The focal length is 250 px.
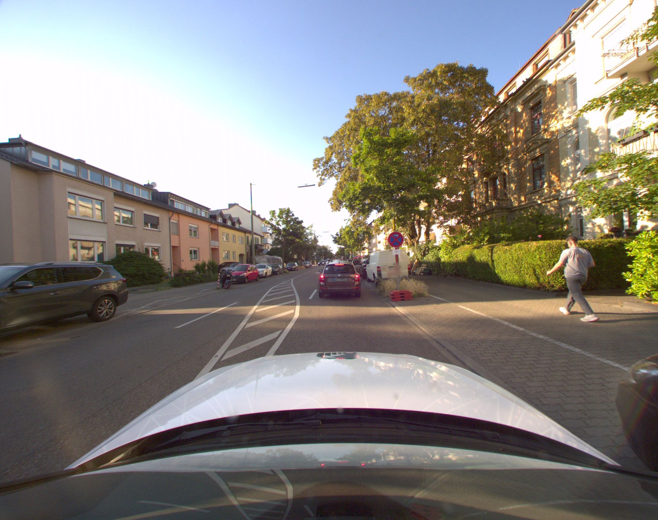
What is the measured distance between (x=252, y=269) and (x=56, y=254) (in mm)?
11921

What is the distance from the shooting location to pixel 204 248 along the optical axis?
34613mm

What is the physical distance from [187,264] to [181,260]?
55.1 inches

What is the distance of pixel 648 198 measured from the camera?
18.2 ft

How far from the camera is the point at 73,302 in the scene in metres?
6.63

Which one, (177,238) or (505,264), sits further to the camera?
(177,238)

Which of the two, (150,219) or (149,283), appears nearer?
(149,283)

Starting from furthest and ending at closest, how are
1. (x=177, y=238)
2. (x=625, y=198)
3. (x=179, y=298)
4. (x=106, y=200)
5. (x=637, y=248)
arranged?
(x=177, y=238)
(x=106, y=200)
(x=179, y=298)
(x=625, y=198)
(x=637, y=248)

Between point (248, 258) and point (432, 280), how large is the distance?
146 ft

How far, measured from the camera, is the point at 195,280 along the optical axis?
19580 millimetres

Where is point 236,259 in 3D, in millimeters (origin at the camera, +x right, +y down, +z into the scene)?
(-17844, 181, 45156)

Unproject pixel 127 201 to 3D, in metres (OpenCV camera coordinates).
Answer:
(-18.63, -5.10, 22.22)

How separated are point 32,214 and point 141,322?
15.9 metres

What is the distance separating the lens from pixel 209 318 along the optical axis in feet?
23.0

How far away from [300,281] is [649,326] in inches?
651

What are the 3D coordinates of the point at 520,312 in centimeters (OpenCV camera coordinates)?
(468, 134, 617)

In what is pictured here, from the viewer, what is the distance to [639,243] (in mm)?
5845

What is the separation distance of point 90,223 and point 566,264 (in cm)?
2604

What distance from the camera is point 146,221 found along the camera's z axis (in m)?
24.4

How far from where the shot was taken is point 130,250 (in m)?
23.0

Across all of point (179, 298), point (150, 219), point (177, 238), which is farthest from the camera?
point (177, 238)

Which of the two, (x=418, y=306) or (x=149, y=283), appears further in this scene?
(x=149, y=283)

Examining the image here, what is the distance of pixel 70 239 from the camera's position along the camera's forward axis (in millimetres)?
16501
